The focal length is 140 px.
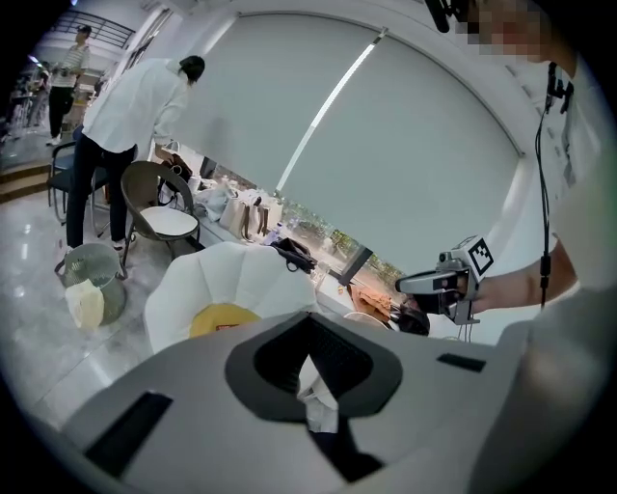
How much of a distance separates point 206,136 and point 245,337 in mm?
1679

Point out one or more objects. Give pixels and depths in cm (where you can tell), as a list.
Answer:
- person [120, 134]
- seat [245, 279]: 76.1 cm

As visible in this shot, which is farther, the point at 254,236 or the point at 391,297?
the point at 391,297

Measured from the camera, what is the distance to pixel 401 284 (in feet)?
0.763

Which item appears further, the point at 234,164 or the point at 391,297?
the point at 391,297

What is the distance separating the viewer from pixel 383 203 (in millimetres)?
932

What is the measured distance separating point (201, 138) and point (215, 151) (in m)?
0.277

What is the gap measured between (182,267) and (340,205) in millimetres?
1015

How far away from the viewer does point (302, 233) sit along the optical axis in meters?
1.630

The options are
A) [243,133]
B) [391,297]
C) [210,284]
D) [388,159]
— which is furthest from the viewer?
[391,297]

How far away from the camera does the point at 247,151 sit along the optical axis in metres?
0.996

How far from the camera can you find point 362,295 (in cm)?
107.7

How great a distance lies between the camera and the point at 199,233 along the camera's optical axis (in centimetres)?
98.2

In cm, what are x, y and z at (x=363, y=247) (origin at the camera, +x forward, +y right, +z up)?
(111.5, 43.8, -2.7)

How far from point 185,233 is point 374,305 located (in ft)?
4.501

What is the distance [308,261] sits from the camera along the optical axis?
0.842 meters

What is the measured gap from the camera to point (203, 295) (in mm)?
631

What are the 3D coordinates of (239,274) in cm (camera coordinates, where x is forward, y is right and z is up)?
(75.7, -38.6, -16.9)
